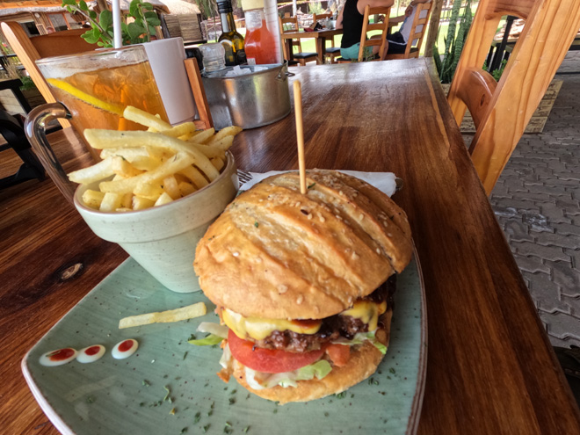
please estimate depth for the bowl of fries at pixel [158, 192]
8.9 in
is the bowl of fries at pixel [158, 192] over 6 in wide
no
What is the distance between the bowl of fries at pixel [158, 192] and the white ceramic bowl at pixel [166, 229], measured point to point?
0.9 in
